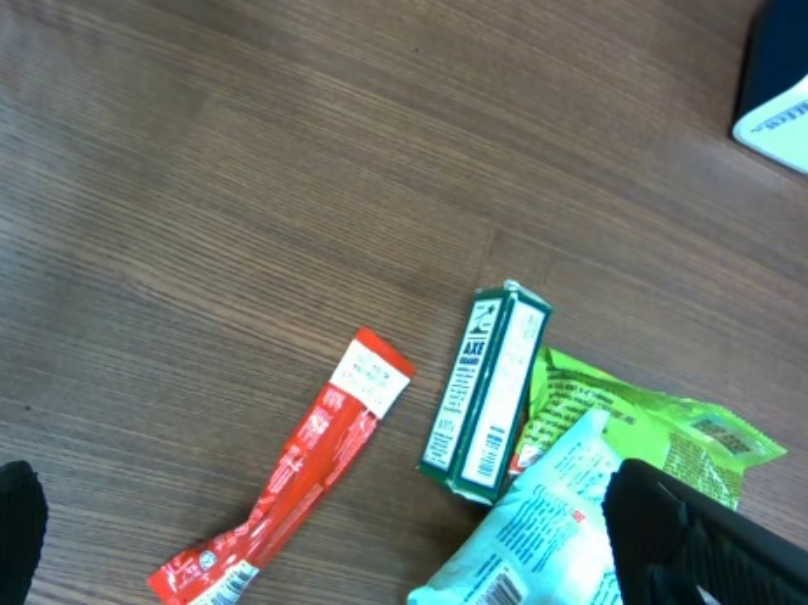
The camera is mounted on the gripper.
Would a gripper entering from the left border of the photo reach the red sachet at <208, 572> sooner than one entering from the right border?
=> Yes.
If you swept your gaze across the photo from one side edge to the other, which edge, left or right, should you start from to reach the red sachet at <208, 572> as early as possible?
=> Left.
